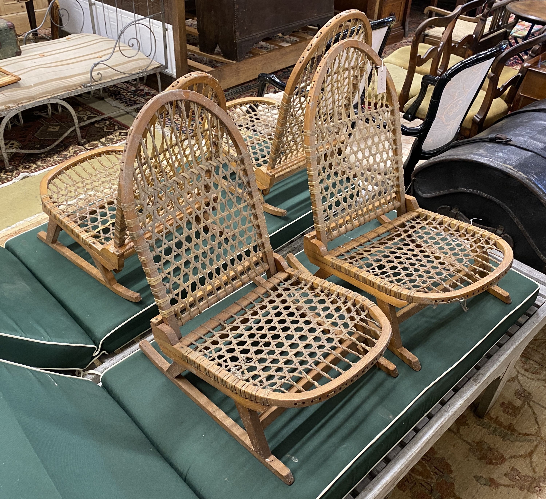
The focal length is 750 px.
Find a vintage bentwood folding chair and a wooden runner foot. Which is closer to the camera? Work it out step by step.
Vintage bentwood folding chair: pixel (226, 256), depth: about 182.7 cm
Wooden runner foot: pixel (224, 417), depth: about 165.7 cm
Depths: 165.7 < 182.7
Closer: wooden runner foot
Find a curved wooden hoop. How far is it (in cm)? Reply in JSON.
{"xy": [129, 190], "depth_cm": 156.3}
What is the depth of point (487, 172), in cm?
220.2
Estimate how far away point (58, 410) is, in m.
1.54
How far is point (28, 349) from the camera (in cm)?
174.9
